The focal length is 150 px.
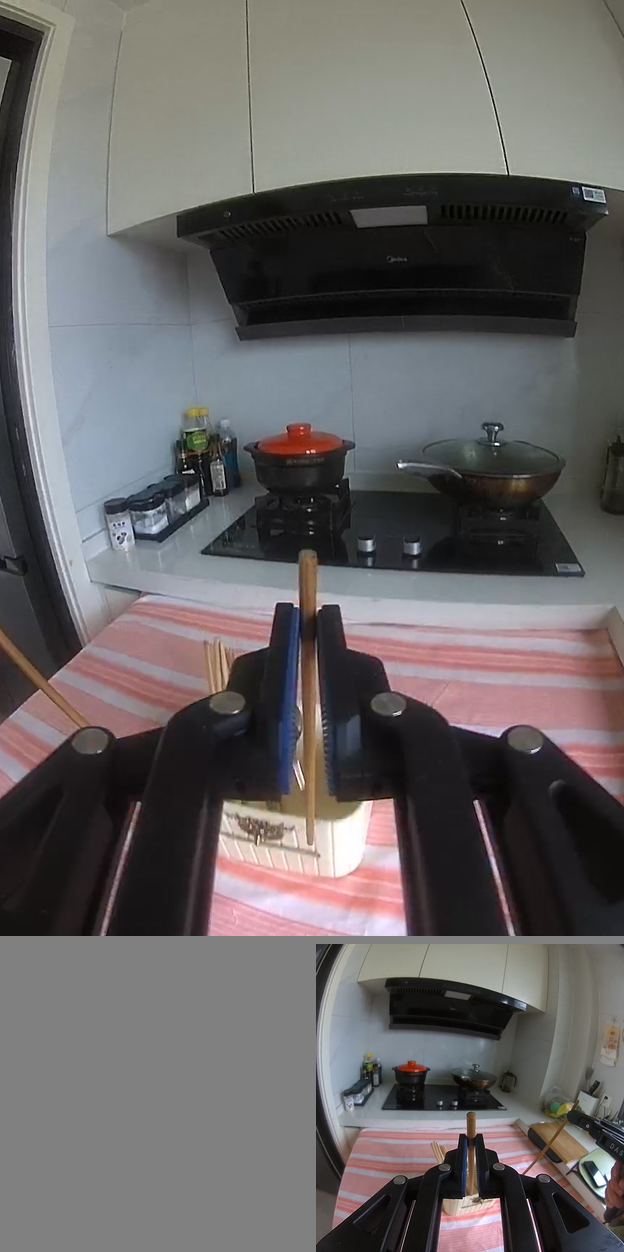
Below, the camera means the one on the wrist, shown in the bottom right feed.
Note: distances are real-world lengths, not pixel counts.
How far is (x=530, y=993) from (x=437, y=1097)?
975 millimetres

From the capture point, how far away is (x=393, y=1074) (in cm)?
107.5

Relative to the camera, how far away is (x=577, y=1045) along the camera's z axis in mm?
803

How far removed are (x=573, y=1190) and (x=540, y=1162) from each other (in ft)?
0.723

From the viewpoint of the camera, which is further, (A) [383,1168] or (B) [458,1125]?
(B) [458,1125]

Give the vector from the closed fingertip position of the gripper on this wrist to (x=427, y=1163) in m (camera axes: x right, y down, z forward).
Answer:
(-0.159, 0.210, 0.372)

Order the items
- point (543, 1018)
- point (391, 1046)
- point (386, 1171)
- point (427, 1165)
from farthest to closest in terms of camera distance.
point (391, 1046) > point (543, 1018) > point (427, 1165) > point (386, 1171)

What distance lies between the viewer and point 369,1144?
503 millimetres

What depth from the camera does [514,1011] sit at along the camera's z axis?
35.79 inches

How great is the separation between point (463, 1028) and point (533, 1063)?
1.986 ft

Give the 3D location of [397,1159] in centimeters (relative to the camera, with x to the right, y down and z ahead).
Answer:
(-28.0, 23.5, 47.7)

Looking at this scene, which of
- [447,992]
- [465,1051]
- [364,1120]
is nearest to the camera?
[364,1120]

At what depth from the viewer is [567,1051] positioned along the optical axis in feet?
2.910

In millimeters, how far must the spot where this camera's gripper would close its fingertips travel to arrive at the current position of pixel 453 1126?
624

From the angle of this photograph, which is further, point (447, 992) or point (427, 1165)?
point (447, 992)

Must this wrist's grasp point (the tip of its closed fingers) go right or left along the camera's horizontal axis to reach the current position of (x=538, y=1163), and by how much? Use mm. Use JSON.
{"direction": "right", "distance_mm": 315}

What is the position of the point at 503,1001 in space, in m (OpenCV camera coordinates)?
(0.210, -0.609, 0.756)

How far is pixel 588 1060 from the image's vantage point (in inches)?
30.60

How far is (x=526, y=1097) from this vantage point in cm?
111.4

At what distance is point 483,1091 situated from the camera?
1019 mm

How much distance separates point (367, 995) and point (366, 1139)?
0.942 m

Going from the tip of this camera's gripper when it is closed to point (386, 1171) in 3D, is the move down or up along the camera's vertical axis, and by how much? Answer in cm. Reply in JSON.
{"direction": "down", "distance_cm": 22.2}

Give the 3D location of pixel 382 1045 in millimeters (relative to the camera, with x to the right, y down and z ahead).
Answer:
(-694, -416, 957)

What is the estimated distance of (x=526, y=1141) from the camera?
727 mm

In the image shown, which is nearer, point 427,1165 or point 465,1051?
point 427,1165

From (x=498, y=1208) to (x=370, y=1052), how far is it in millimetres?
1281

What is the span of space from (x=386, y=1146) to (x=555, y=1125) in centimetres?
92.0
